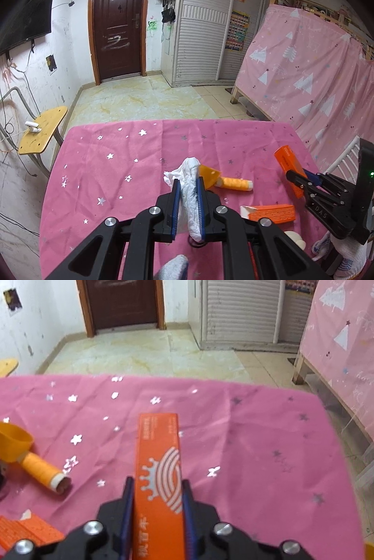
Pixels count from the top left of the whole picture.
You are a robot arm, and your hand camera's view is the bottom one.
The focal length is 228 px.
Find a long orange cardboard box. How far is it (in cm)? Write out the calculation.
Location: (160, 492)
Opposite edges: (134, 492), (181, 491)
Size in the image = √((181 − 134)² + (492 − 491)²) = 47 px
True size ≈ 2.2 cm
Depth = focal length × true size / size in the image = 228 × 2.2 / 47 = 10.7 cm
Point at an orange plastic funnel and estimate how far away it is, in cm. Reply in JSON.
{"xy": [12, 440], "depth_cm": 16.9}
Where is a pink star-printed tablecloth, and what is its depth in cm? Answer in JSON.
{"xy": [263, 459], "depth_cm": 17.1}
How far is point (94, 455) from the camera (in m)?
0.187
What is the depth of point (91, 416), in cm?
22.3
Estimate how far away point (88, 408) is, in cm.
23.3
